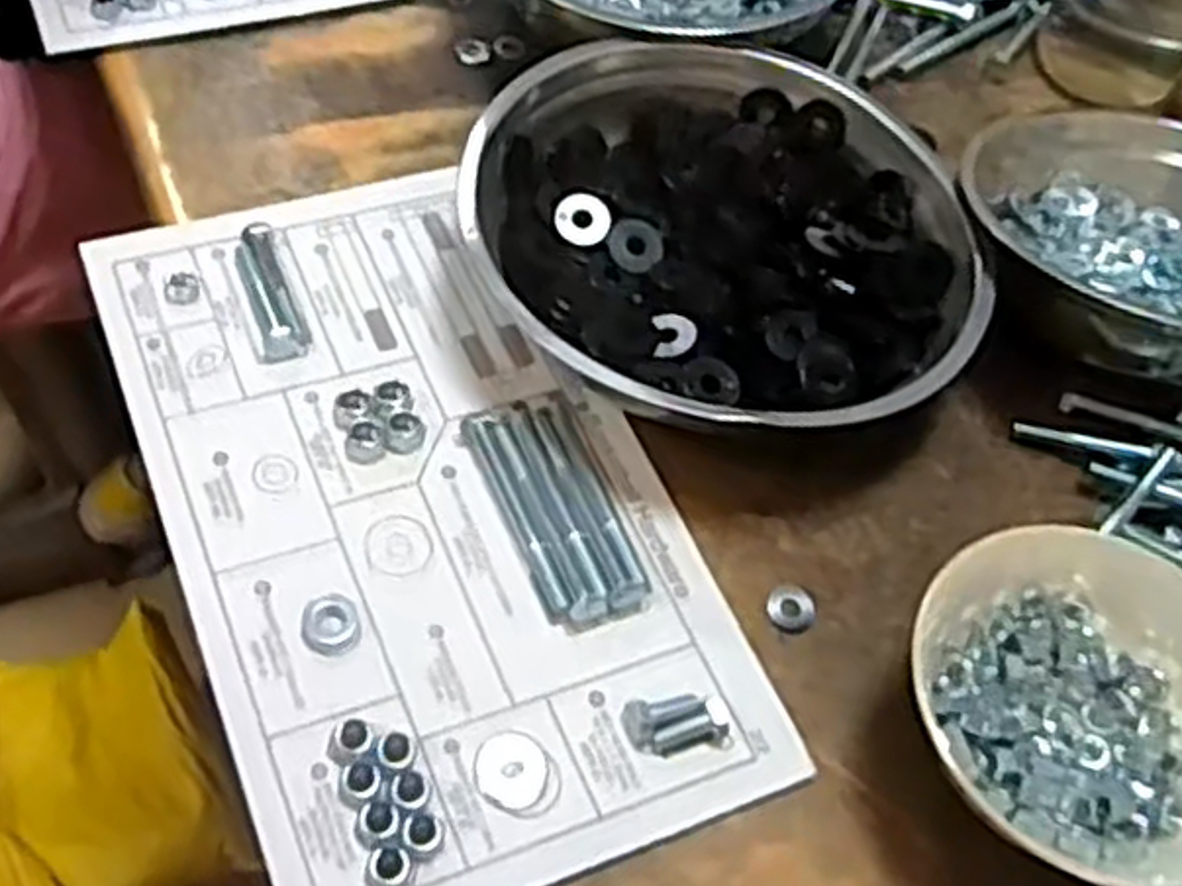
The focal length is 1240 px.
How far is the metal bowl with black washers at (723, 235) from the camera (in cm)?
63.3
